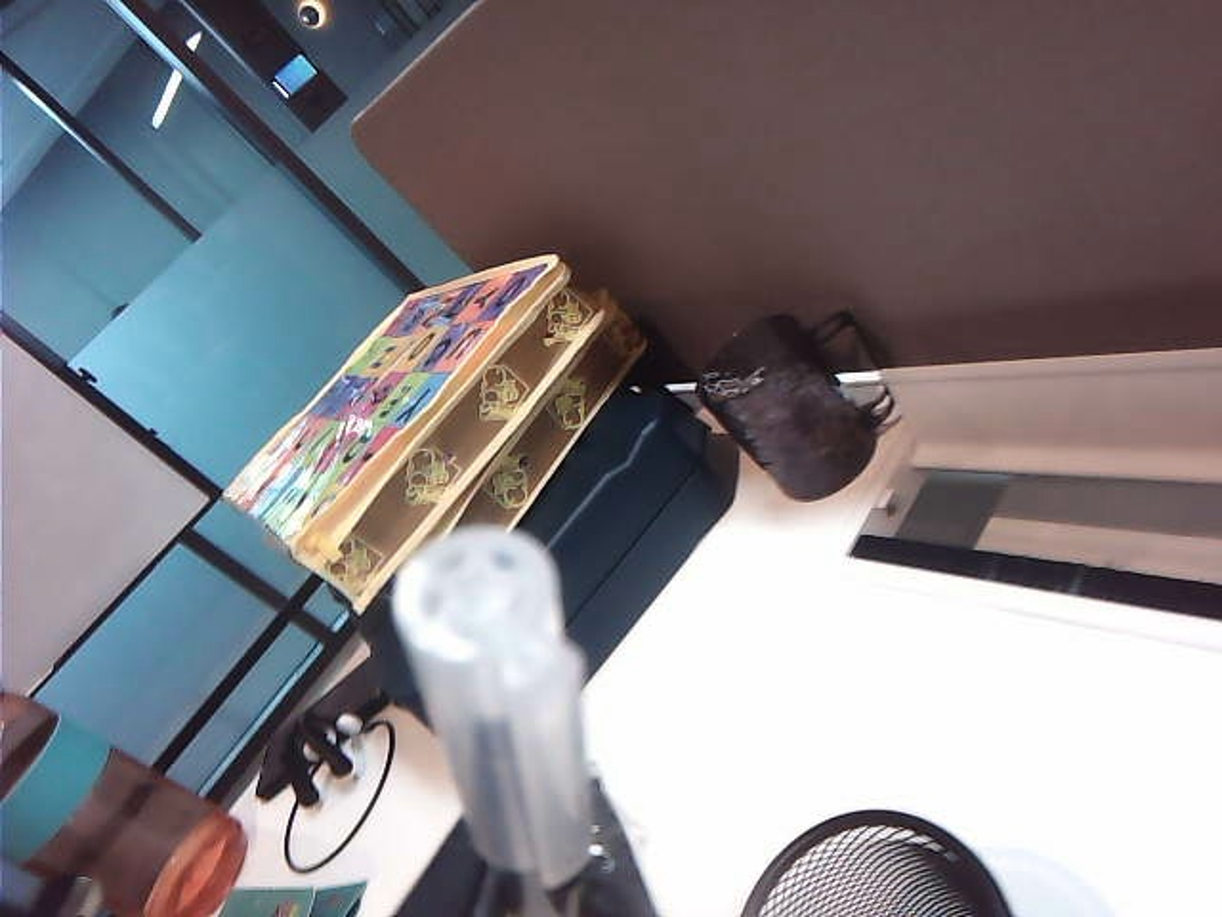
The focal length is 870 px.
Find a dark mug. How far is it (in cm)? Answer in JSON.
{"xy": [770, 386], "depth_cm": 52.3}
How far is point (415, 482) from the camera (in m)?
0.564
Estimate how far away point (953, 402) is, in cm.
48.9
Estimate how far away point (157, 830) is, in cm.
69.0
